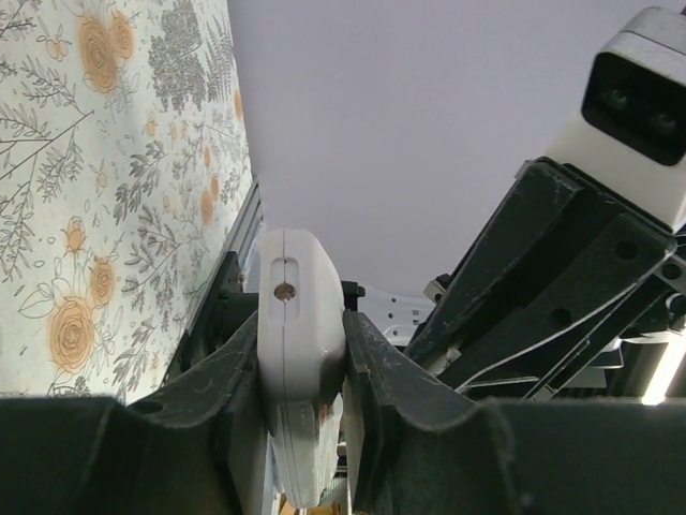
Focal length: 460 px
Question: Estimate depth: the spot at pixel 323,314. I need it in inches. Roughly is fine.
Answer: 4 in.

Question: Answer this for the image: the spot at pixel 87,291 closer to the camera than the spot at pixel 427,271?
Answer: Yes.

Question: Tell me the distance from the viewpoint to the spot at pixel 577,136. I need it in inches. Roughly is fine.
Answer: 8 in.

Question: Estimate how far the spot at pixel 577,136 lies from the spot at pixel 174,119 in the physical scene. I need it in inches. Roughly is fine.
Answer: 13 in.

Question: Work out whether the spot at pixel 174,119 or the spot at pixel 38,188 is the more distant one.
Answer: The spot at pixel 174,119.

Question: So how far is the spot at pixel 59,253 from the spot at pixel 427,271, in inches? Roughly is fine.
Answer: 27 in.

